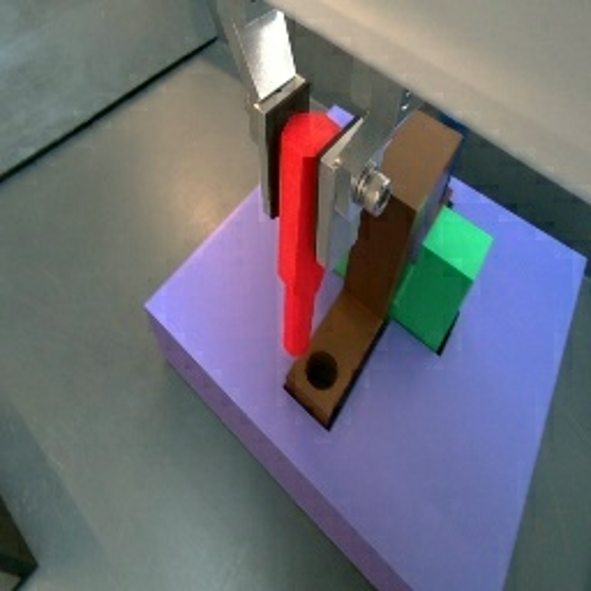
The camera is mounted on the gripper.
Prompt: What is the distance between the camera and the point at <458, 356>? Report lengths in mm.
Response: Approximately 227 mm.

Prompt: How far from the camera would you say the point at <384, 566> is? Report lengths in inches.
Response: Approximately 7.1 in.

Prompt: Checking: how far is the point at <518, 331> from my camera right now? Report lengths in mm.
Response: Approximately 238 mm.

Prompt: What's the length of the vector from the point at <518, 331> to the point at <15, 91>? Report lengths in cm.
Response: Approximately 47.9 cm.

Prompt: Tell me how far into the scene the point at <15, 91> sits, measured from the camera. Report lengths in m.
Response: Approximately 0.361 m.

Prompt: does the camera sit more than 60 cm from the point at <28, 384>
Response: No.

